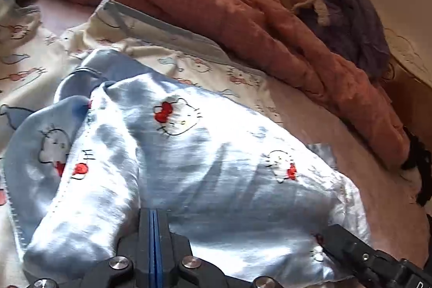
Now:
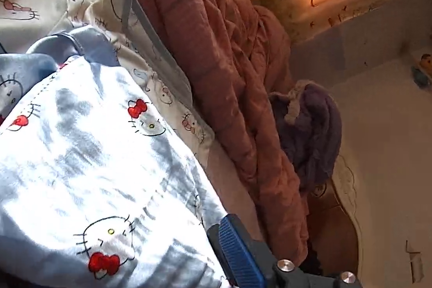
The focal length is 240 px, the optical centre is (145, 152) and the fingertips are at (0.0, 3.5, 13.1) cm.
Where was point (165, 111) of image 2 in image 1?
[208, 79]
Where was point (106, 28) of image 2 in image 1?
[110, 42]
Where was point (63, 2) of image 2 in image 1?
[58, 46]
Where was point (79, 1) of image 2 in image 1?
[72, 36]
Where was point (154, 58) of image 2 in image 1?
[169, 40]
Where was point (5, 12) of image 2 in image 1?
[15, 83]
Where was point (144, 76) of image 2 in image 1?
[171, 60]
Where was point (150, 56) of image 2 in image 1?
[165, 41]
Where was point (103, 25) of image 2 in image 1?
[107, 41]
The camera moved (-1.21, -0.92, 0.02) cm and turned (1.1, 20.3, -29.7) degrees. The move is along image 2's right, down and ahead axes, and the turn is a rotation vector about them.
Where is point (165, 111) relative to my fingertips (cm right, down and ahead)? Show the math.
Match in image 1: (208, 79)
Lens distortion: too large to triangulate
Depth by eye ≈ 28.3 cm
Right of the camera = (x − centre x) × depth ÷ focal length = (165 − 145) × 28.3 ÷ 240 = 2.4 cm
Down from the camera = (y − centre y) × depth ÷ focal length = (111 − 152) × 28.3 ÷ 240 = -4.8 cm
Offset = (right, down, depth) − fingertips = (2.4, -4.8, 28.3) − (0.0, 3.5, 13.1) = (2.4, -8.3, 15.2) cm
Would closing now pinch that exact spot? no
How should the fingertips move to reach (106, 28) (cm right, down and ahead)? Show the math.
Match in image 1: (110, 42)
Lens distortion: too large to triangulate
Depth by eye ≈ 22.3 cm
Right of the camera ≈ -4.1 cm
Down from the camera ≈ -12.9 cm
Offset = (right, down, depth) − fingertips = (-4.1, -12.9, 22.3) − (0.0, 3.5, 13.1) = (-4.1, -16.4, 9.2) cm
Would closing now pinch that exact spot? no
